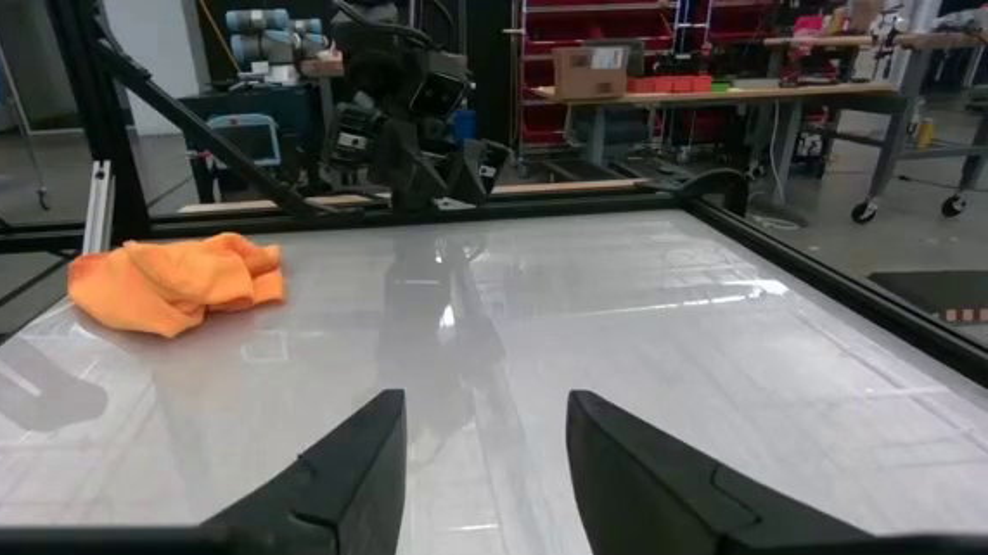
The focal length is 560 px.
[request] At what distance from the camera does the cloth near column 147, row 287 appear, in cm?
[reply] Along the camera's viewing axis, the cloth near column 147, row 287 is 47.5 cm out.
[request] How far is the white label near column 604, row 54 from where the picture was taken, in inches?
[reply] The estimated depth of the white label near column 604, row 54 from the camera is 117.3 in.
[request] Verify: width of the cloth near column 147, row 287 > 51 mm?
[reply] yes
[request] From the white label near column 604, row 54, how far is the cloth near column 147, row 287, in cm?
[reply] Between the white label near column 604, row 54 and the cloth near column 147, row 287, the distance is 307.1 cm.
